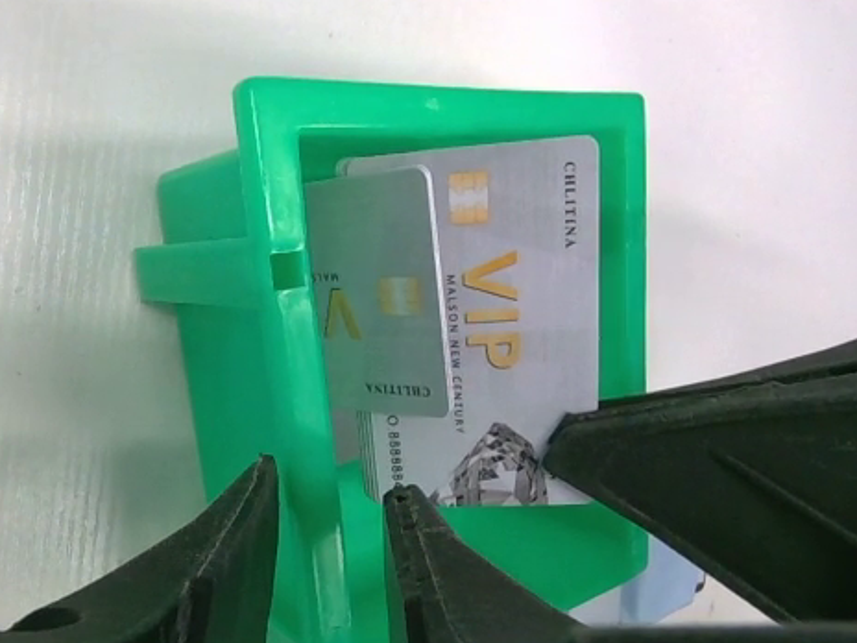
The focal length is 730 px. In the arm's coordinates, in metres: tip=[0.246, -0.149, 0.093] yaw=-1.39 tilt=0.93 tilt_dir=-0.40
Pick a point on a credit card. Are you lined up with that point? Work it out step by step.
Credit card: at (372, 224)
Going straight down, the gripper lands at: (327, 499)
Error right in the picture ≈ 0.019 m
Error up in the picture ≈ 0.058 m
Picture right, in the arm's axes = (cos(yaw), sin(yaw)) = (cos(-1.39), sin(-1.39)) = (0.180, -0.984)
Picture up, in the arm's axes = (-sin(yaw), cos(yaw)) = (0.984, 0.180)
Move = error right · picture right + error up · picture up = 0.019 · (0.180, -0.984) + 0.058 · (0.984, 0.180) = (0.060, -0.008) m
Goal = tip + move = (0.246, -0.149) + (0.060, -0.008) = (0.306, -0.157) m
Distance to move = √(0.060² + (-0.008)²) = 0.061 m
Lined up (within 0.02 m)? 0.061 ≥ 0.02, so no
